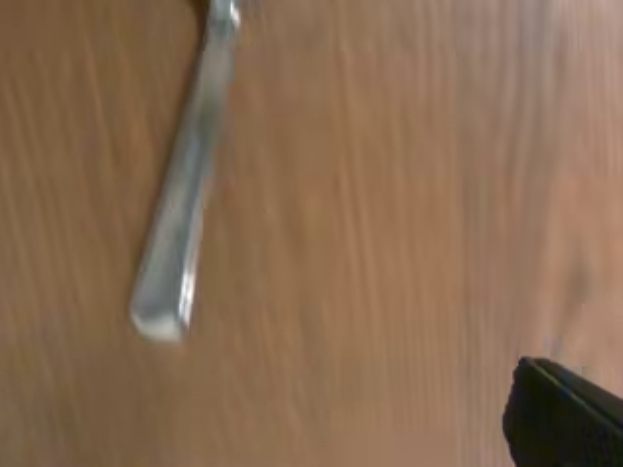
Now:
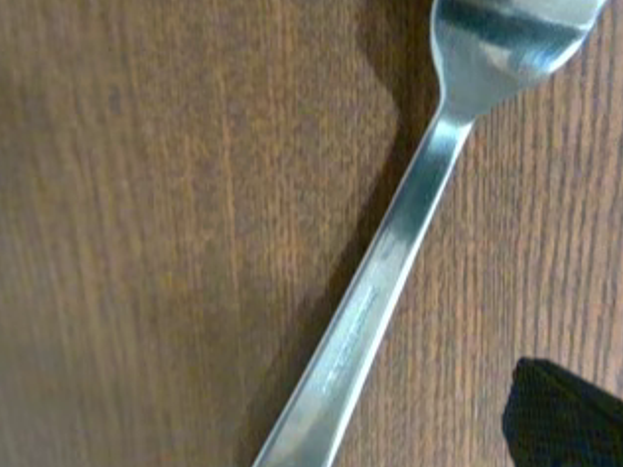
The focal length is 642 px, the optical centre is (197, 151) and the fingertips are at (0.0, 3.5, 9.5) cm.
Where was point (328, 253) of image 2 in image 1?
[165, 121]
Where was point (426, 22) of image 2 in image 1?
out of view
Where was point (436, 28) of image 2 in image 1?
out of view
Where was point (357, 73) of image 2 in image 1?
out of view
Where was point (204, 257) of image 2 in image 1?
[84, 142]
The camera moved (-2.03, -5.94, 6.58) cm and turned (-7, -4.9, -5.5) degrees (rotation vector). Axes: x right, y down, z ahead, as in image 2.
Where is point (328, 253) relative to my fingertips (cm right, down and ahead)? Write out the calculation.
Match in image 1: (165, 121)
Lens distortion: small
With the camera's turn undone = (165, 121) rotated by (7, 4.9, 5.5) degrees = (227, 41)
Disparity in y = 41 - 253 = -212 px
Pixels from centre = 41 - 151 = -110 px
Depth = (focal length × move down - pixels from centre × move ahead) / disparity = (642 × (-5.94) - (-110) × 6.58) / (-212) = (-3813.48 - (-723.8)) / (-212) = -3089.68 / (-212) = 14.6 cm
Right of the camera = (x - centre x) × depth / focal length = (328 - 197) × 14.6 / 642 = 3.0 cm
Down from the camera = (y - centre y) × depth / focal length = (253 - 151) × 14.6 / 642 = 2.3 cm
Offset = (right, down, depth) - fingertips = (3.0, 2.3, 14.6) - (0.0, 3.5, 9.5) = (3.0, -1.2, 5.1) cm
Between the fingers? no
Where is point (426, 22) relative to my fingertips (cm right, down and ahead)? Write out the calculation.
Match in image 1: out of view, so can't triangulate
Depth ≈ 13.0 cm
Right of the camera = (x - centre x) × depth / focal length = (426 - 197) × 13.0 / 642 = 4.6 cm
Down from the camera = (y - centre y) × depth / focal length = (22 - 151) × 13.0 / 642 = -2.6 cm
Offset = (right, down, depth) - fingertips = (4.6, -2.6, 13.0) - (0.0, 3.5, 9.5) = (4.6, -6.1, 3.5) cm
Between the fingers? no
